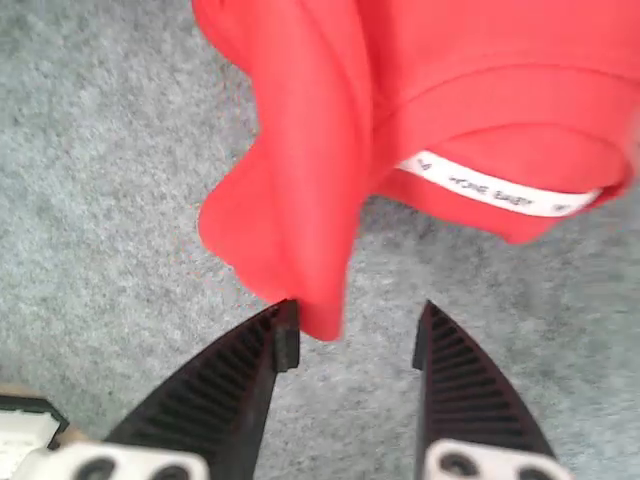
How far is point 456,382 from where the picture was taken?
96mm

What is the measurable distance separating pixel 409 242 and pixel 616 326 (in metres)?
0.11

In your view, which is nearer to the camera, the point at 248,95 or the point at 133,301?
the point at 248,95

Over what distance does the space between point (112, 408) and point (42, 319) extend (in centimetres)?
6.2

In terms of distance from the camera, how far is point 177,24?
15.8cm

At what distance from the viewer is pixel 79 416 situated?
246mm

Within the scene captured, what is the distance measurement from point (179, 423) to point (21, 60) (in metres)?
0.15

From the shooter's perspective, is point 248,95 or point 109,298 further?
point 109,298

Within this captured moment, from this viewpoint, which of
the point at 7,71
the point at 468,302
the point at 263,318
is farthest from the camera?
the point at 468,302

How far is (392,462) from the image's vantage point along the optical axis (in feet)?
0.85

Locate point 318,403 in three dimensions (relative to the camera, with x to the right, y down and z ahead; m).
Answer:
(-0.006, 0.086, 0.239)

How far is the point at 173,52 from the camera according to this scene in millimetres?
162

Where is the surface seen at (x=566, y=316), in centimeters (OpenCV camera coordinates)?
(11.0, 3.5, 21.0)

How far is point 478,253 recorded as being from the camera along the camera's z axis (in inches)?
7.72

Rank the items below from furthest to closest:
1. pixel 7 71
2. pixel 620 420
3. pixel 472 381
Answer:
pixel 620 420, pixel 7 71, pixel 472 381

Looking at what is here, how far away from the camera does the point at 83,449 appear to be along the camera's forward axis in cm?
7.2

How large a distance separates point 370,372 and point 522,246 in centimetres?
9.6

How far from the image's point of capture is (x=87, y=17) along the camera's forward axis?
0.16 metres

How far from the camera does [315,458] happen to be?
0.847 ft

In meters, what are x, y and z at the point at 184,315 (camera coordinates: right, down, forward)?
(-0.069, 0.036, 0.216)

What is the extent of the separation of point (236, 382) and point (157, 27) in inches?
5.04

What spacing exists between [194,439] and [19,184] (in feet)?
0.52

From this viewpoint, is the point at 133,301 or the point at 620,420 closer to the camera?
the point at 133,301
